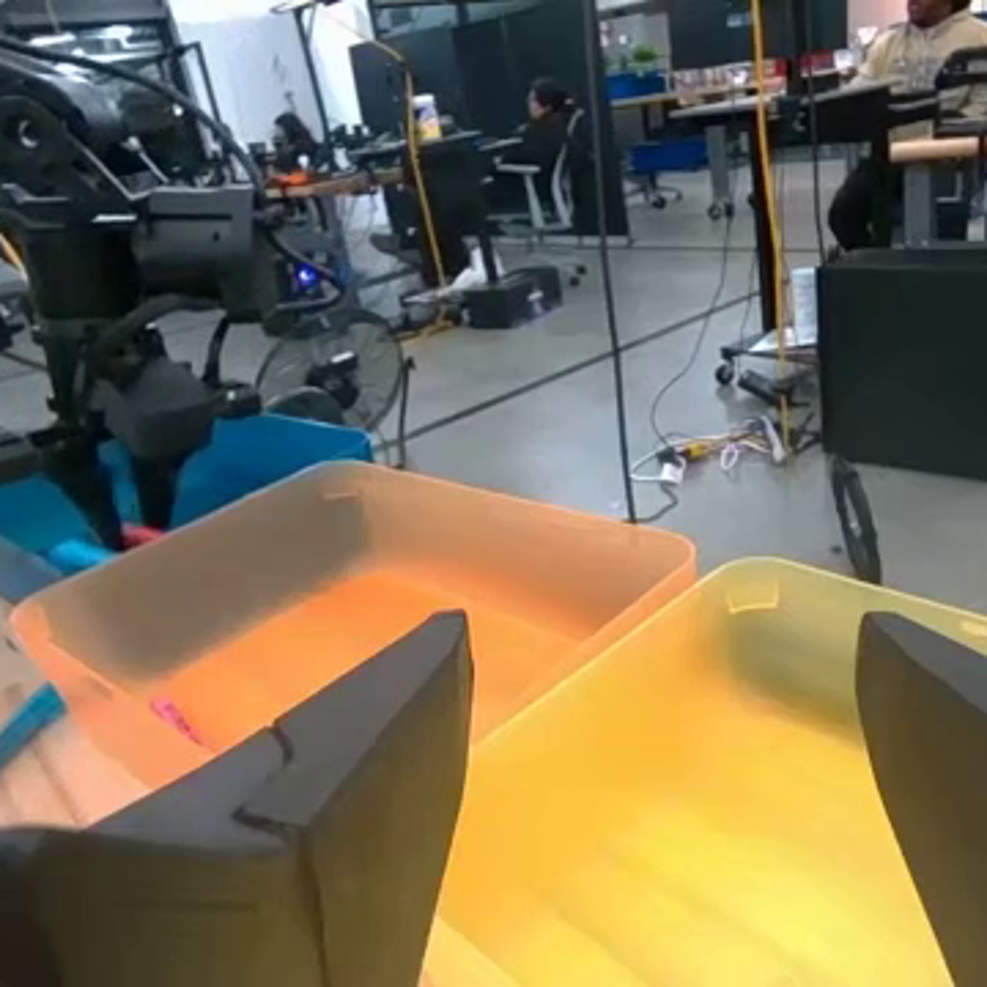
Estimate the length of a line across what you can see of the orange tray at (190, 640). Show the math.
Actual size ~ 28.2 cm
Edge pixels: (31, 657), (694, 554)
Apparent size = sqrt((694 - 31)**2 + (657 - 554)**2) = 671 px
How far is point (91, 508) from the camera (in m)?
0.524
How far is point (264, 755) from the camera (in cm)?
6.8
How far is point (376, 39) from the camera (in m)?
4.830
